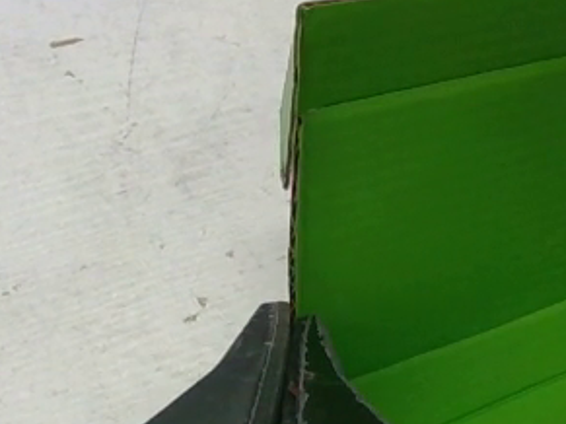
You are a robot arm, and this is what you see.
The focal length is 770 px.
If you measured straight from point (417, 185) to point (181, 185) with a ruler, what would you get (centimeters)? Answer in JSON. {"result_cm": 12.8}
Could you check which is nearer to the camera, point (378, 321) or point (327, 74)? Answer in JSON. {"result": "point (327, 74)"}
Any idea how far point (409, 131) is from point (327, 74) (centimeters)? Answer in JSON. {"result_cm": 2.4}
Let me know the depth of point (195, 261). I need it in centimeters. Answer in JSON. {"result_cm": 25.2}
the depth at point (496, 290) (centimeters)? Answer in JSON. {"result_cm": 18.9}
